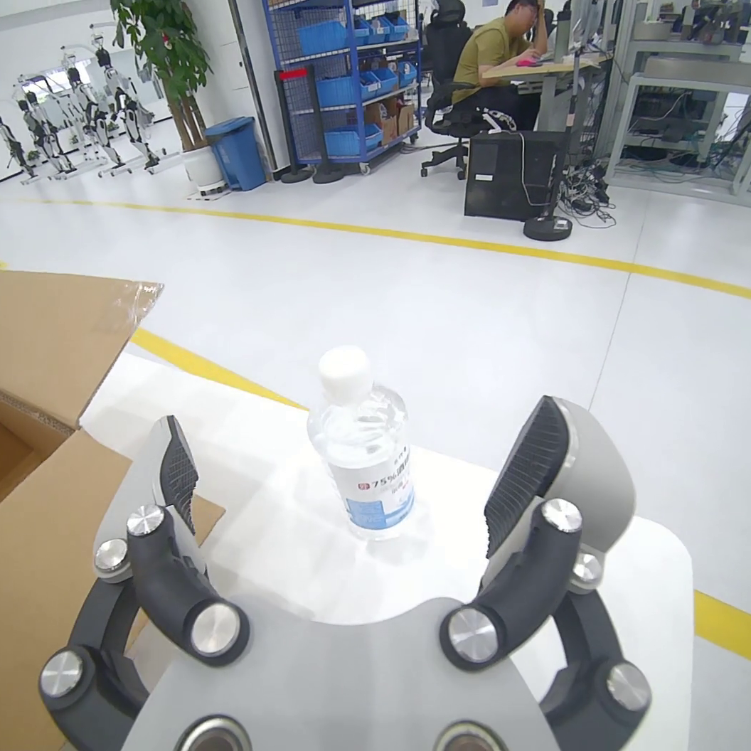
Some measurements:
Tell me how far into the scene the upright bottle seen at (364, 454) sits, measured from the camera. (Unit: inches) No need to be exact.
That's 8 inches.
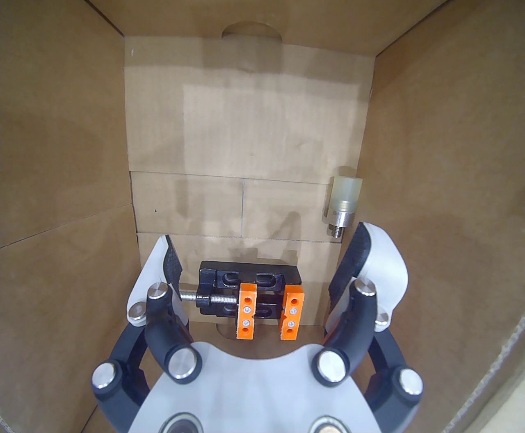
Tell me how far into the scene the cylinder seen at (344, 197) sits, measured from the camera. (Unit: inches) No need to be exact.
That's 7 inches.
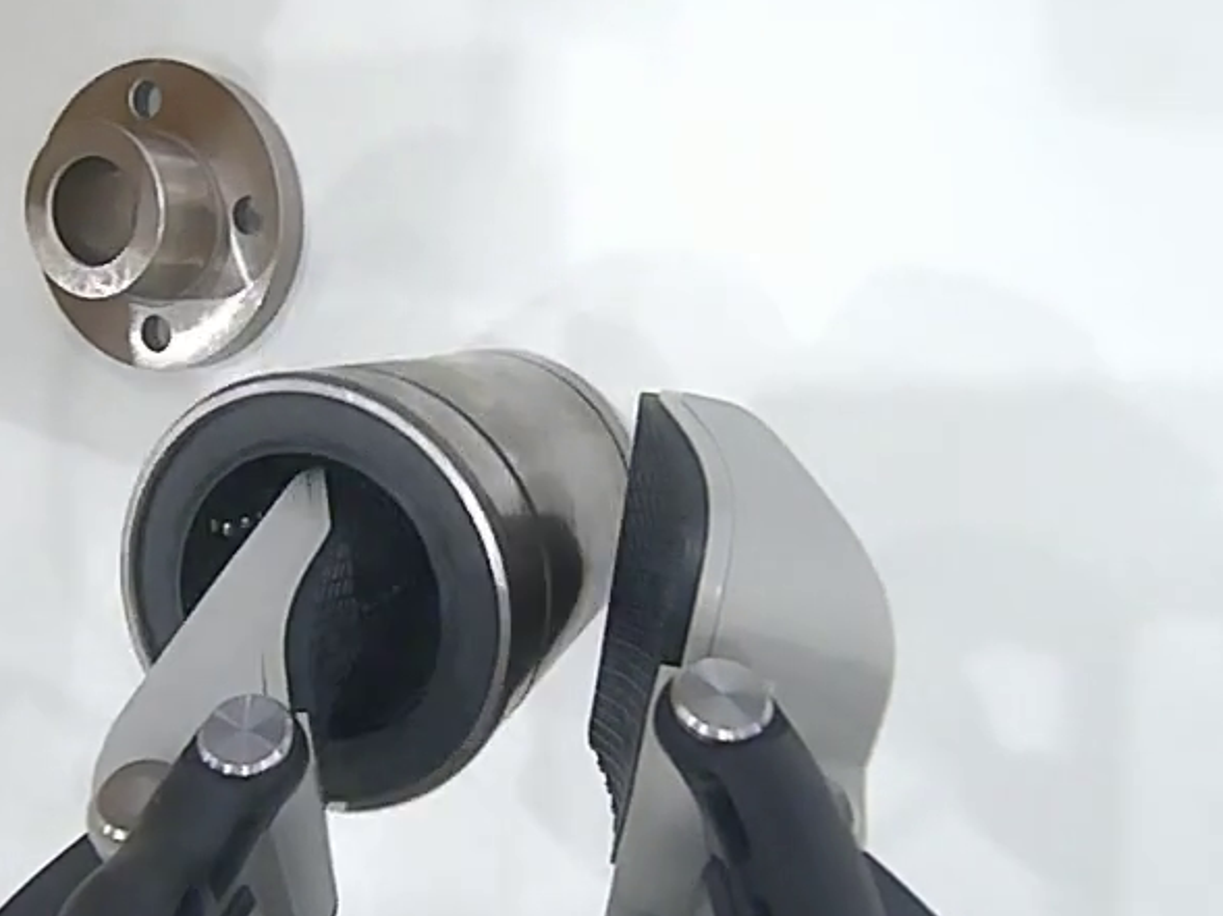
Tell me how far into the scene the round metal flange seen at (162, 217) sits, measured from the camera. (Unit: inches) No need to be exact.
That's 7 inches.
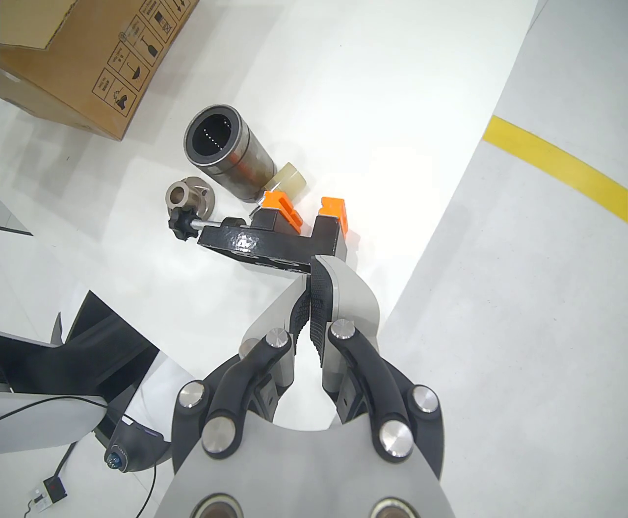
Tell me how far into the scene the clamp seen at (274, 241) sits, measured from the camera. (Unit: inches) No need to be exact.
That's 6 inches.
